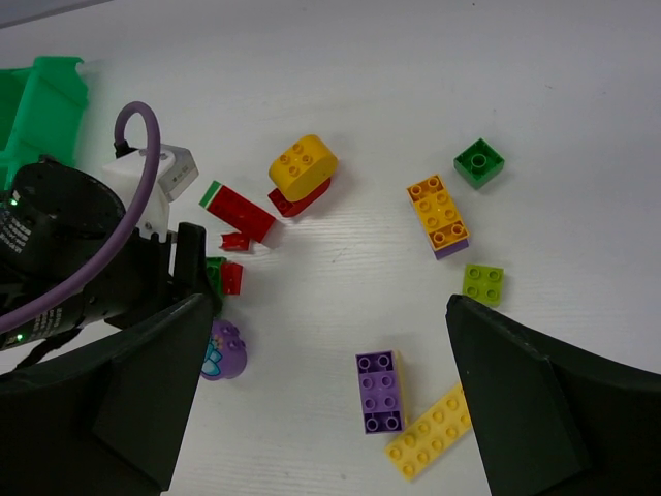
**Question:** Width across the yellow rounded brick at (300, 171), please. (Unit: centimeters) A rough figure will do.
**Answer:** About 6cm.

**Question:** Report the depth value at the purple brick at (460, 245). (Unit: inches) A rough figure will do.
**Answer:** Roughly 14in from the viewpoint.

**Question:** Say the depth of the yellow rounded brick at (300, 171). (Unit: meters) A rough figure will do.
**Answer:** 0.38m or so.

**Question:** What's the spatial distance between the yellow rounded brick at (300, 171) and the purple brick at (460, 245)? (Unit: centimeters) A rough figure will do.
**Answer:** About 16cm.

